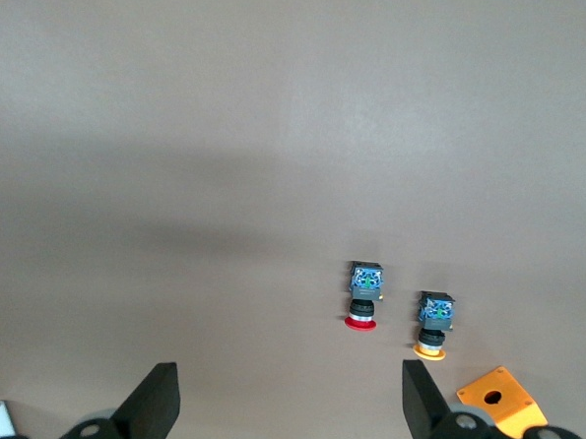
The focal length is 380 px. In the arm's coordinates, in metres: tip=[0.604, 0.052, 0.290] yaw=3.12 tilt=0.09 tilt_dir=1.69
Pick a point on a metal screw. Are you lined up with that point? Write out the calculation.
Metal screw: pixel (548, 436)
Where the gripper would land: (300, 230)
Offset right in the image ≈ 0.068 m
Offset up in the image ≈ 0.021 m (measured parallel to the ground, though from here the point appears below the landing spot)
Image right, in the arm's axes = (cos(yaw), sin(yaw)) = (cos(3.12), sin(3.12)) = (-1.000, 0.022)
Image up, in the arm's axes = (-sin(yaw), cos(yaw)) = (-0.022, -1.000)
Move = offset right × image right + offset up × image up = 0.068 × (-1.000, 0.022) + 0.021 × (-0.022, -1.000) = (-0.068, -0.020) m
New position = tip + move = (0.604, 0.052) + (-0.068, -0.020) = (0.536, 0.032) m
Distance to move = √((-0.068)² + (-0.020)²) = 0.071 m
Lined up (within 0.02 m)? 0.071 ≥ 0.02, so no
